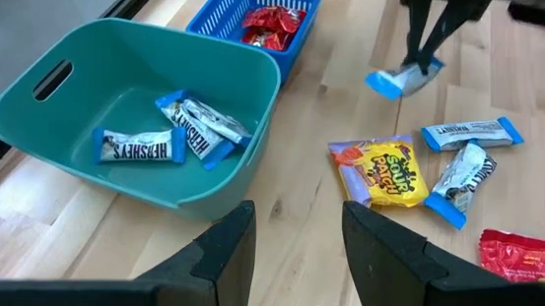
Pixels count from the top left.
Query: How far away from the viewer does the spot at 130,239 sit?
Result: Around 26.2 cm
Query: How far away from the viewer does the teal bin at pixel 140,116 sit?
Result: Around 32.8 cm
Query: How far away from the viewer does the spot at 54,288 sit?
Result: Around 3.5 cm
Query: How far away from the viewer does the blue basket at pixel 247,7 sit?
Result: Around 41.7 cm
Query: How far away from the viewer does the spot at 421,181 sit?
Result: Around 27.2 cm
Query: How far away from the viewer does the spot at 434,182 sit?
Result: Around 28.2 cm
